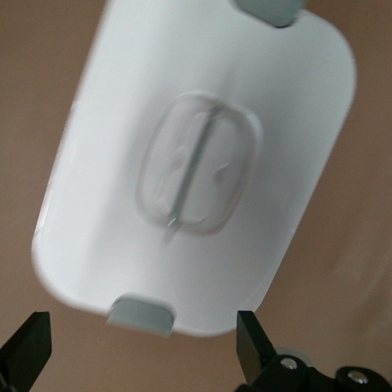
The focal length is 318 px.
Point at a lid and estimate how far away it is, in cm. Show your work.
Pixel: (227, 91)
Opposite edges: (67, 118), (310, 199)
Span in pixels = √((310 − 67)² + (199 − 118)²) = 256 px
Physical span ≈ 23.8 cm
Depth = focal length × physical span ÷ span in pixels = 318 × 23.8 ÷ 256 = 29.6 cm
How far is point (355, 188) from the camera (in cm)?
48.0
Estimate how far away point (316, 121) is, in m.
0.293
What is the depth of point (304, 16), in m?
0.266
